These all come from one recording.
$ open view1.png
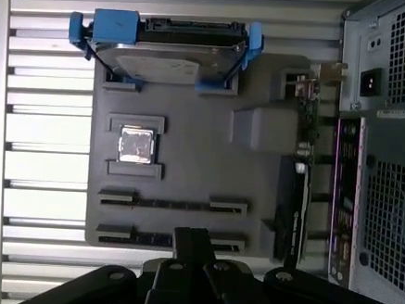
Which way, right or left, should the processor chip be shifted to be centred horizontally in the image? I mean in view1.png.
Right

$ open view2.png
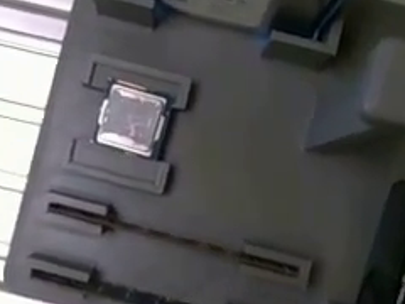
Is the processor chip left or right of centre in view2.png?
Left

